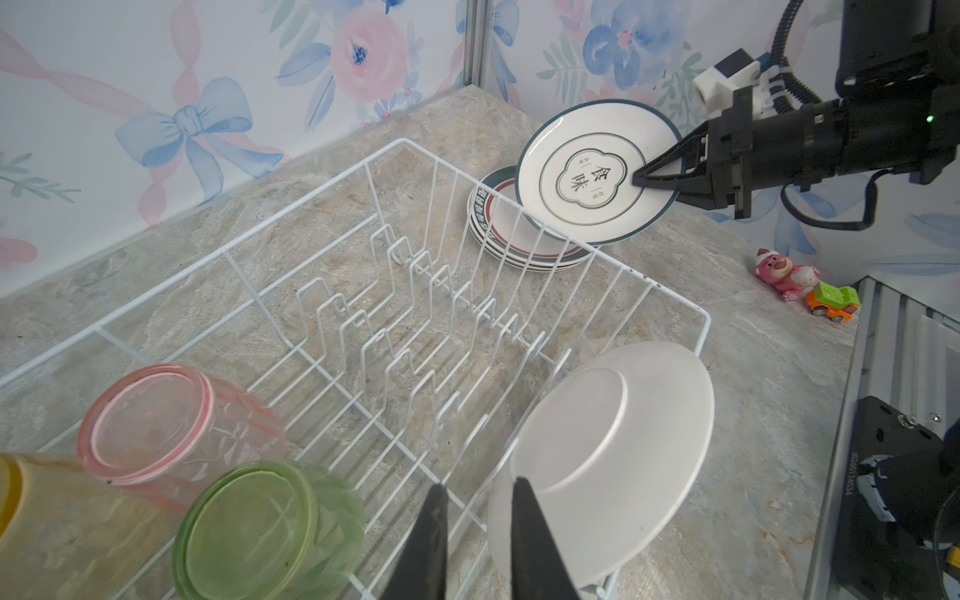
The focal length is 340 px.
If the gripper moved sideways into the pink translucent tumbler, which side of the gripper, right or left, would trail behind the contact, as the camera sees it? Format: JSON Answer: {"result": "right"}
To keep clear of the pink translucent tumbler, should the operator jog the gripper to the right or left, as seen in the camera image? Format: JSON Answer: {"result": "right"}
